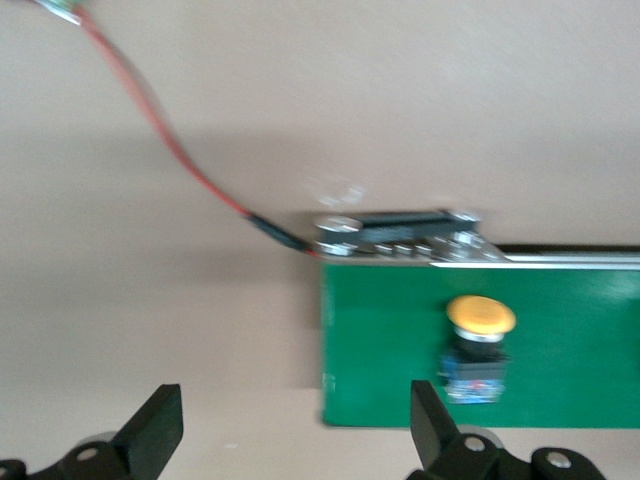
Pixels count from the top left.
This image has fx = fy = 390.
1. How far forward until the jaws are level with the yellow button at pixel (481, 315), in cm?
11.2 cm
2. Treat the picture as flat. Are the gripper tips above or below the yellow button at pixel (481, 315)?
below
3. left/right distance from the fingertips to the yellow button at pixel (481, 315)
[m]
0.123 m to the right
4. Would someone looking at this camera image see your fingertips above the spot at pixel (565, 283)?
no
